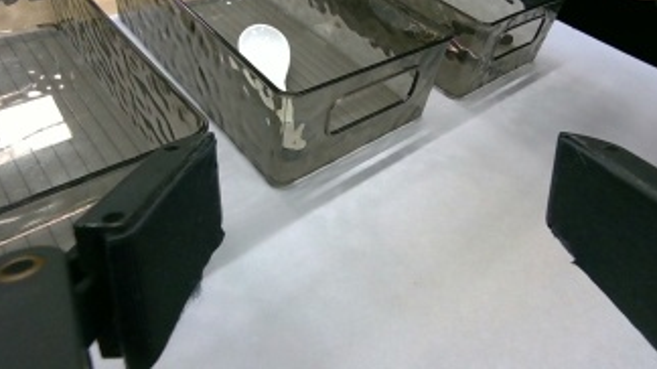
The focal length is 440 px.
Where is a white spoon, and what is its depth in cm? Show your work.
Pixel: (262, 43)
Edge pixels: (246, 28), (287, 69)
Size in pixels = √((287 − 246)² + (69 − 28)²) = 58 px
Actual size ≈ 5.1 cm
Depth = focal length × actual size / size in pixels = 440 × 5.1 / 58 = 38.7 cm
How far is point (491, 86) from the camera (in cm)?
42.2
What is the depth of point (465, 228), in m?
0.28
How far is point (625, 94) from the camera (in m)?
0.45
